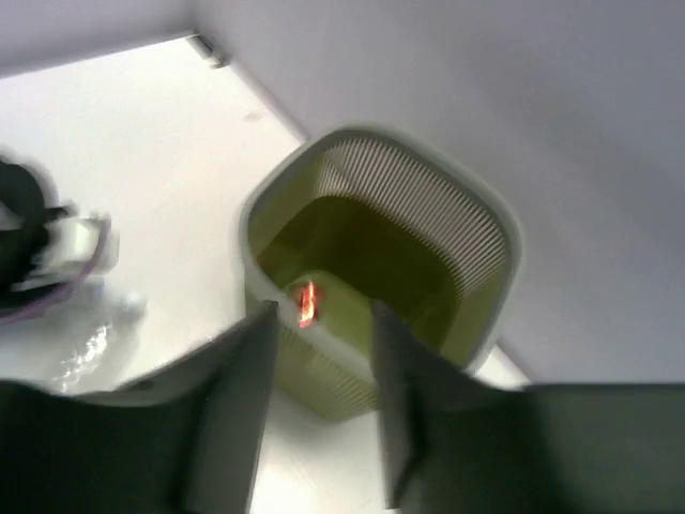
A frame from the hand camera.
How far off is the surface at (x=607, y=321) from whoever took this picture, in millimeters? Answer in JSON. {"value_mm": 535}
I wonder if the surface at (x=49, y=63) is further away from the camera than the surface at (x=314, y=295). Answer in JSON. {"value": true}
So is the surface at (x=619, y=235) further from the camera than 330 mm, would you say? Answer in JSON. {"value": true}
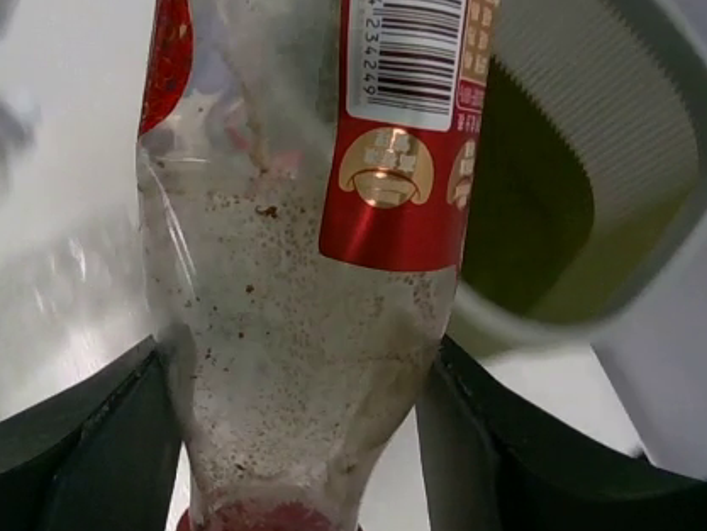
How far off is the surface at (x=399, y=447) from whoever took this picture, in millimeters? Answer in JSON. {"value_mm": 553}
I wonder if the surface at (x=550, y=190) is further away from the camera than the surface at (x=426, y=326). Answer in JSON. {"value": true}
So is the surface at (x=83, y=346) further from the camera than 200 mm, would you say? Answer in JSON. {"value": true}
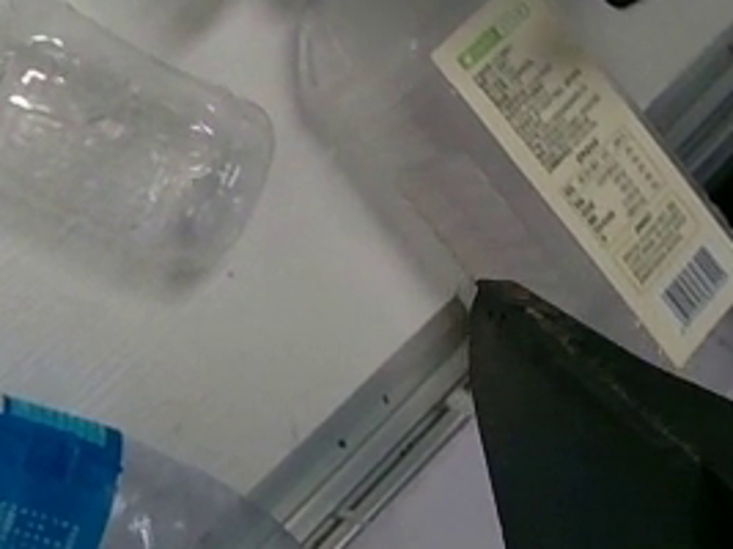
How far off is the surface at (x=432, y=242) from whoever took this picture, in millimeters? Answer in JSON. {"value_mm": 450}
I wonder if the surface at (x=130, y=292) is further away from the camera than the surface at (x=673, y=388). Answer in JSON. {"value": true}
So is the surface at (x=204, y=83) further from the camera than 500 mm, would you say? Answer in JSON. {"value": false}
